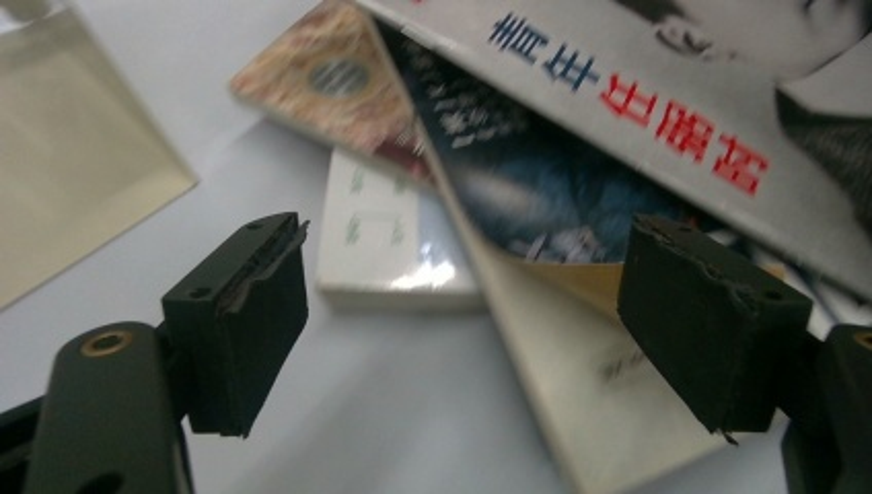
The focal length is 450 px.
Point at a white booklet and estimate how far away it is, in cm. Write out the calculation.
Location: (385, 241)
Edges: (321, 225), (454, 236)
Size in the image = sqrt((454 - 321)^2 + (236 - 225)^2) = 133 px
Actual size: about 4.5 cm
Depth = focal length * actual size / size in the image = 450 * 4.5 / 133 = 15.2 cm
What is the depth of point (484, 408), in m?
0.141
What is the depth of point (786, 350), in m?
0.070
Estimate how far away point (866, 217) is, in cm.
14.5
